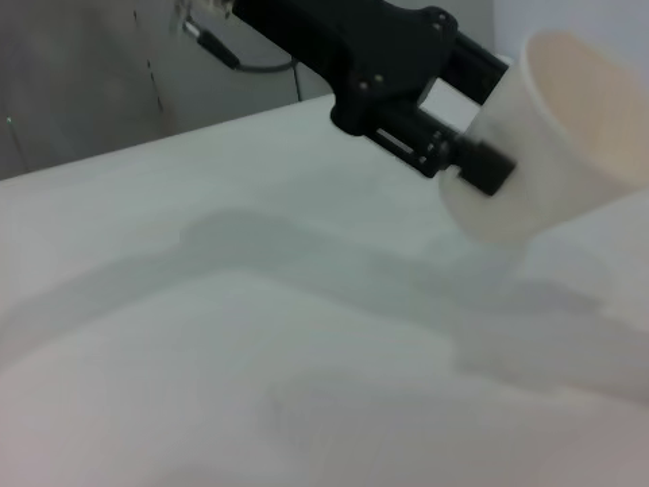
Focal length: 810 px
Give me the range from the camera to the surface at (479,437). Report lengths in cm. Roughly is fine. 40
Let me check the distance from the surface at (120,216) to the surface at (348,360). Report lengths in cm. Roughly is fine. 26
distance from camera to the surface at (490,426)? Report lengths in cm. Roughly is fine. 41
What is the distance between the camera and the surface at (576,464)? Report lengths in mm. 383
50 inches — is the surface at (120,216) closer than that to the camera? yes
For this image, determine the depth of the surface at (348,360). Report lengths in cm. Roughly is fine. 46
